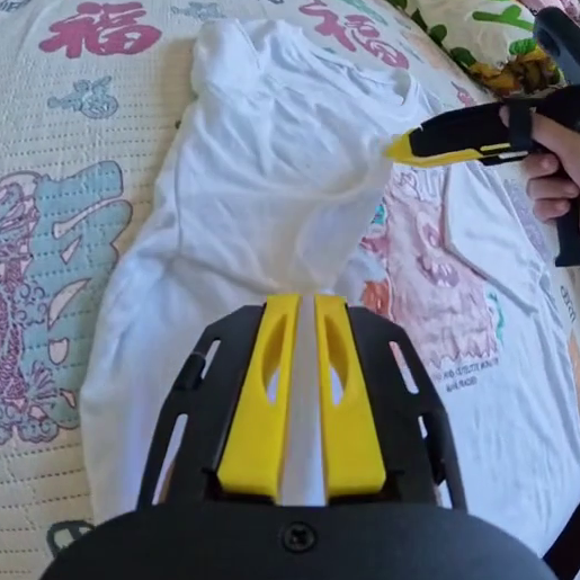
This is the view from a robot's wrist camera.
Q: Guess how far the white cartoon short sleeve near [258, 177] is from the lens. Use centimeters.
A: 25.8 centimeters
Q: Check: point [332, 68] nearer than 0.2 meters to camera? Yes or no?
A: No
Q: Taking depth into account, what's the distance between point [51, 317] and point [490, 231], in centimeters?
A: 54.4 centimeters
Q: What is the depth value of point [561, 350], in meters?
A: 0.435 meters
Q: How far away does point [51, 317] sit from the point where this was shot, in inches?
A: 6.9 inches
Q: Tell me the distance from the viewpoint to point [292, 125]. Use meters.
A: 0.299 meters
